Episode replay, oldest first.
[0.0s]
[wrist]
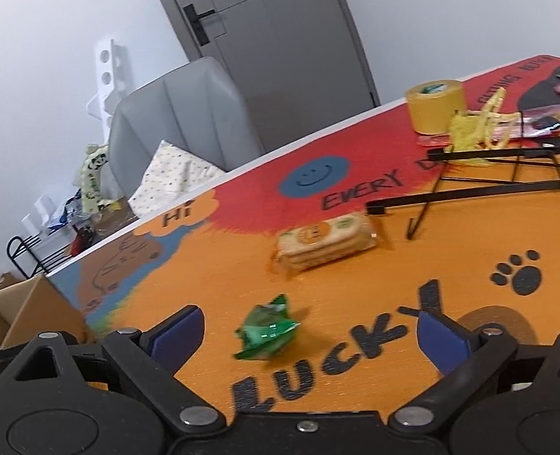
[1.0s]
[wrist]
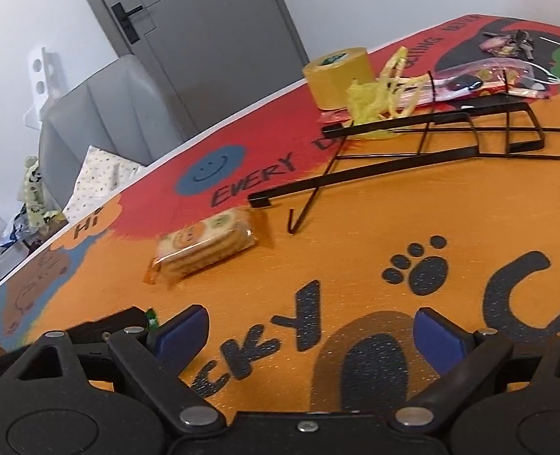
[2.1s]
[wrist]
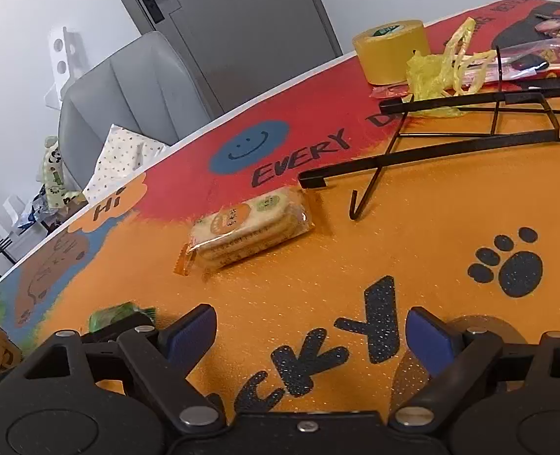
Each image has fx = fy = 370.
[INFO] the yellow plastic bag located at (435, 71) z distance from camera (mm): 271
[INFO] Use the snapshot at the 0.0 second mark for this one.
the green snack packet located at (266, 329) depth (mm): 252
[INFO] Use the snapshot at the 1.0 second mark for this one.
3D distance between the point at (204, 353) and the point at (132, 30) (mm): 1830
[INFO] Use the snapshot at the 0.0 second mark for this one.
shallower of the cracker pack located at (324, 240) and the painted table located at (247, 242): cracker pack
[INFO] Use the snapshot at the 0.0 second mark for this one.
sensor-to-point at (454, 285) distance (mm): 251
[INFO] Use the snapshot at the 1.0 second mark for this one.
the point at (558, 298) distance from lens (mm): 151
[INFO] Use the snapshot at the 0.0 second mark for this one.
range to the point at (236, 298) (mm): 343
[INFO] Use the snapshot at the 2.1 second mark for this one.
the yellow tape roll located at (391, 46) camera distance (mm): 321
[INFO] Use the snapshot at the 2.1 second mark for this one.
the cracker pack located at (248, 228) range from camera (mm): 241
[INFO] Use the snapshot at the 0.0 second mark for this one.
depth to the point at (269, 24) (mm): 1703
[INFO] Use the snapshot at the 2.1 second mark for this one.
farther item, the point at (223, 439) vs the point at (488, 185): point at (488, 185)
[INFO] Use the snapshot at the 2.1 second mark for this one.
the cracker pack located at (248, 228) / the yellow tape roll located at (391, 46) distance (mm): 235
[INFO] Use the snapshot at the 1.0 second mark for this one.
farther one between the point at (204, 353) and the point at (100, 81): point at (100, 81)
